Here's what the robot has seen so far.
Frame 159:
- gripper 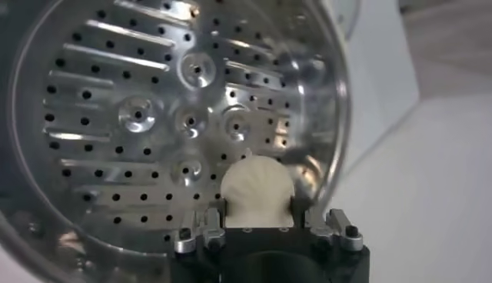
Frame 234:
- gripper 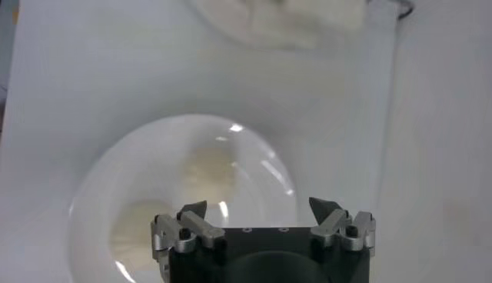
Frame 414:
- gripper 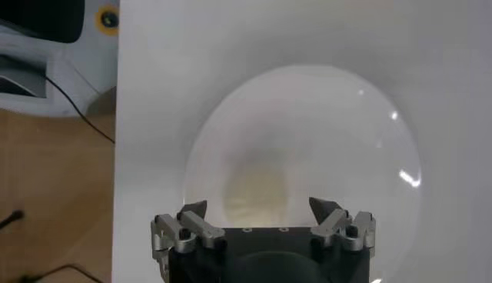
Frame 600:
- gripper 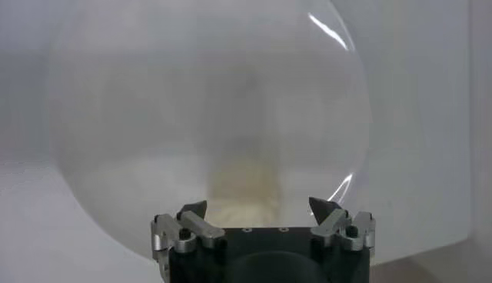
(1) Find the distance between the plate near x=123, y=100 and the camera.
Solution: 9.5 in.
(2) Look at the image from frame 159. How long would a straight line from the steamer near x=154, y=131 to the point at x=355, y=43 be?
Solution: 18.5 in.
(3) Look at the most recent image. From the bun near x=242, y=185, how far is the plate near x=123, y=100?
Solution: 5.8 in.
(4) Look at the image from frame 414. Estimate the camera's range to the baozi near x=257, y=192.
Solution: 12.9 in.
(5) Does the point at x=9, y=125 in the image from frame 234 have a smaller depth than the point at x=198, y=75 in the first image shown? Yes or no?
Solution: No.
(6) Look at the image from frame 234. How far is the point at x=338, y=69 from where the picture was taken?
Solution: 18.3 in.
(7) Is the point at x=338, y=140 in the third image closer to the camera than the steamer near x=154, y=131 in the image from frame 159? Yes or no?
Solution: No.
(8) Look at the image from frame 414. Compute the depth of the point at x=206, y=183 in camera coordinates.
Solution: 12.3 in.
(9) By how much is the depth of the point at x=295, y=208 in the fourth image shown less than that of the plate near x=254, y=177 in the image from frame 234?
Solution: 4.2 in.
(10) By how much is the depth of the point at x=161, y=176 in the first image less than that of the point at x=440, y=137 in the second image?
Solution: 6.5 in.
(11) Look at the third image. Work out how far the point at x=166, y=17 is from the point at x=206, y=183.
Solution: 8.1 in.
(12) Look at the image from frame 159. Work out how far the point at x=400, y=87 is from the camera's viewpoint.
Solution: 24.2 in.
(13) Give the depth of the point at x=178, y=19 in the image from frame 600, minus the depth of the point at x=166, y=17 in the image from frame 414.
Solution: -2.2 in.
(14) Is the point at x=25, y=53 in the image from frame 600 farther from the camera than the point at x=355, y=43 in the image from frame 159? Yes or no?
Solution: No.
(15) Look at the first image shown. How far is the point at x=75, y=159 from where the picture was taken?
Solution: 8.7 in.
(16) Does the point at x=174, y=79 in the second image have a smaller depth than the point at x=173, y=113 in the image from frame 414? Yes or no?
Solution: No.
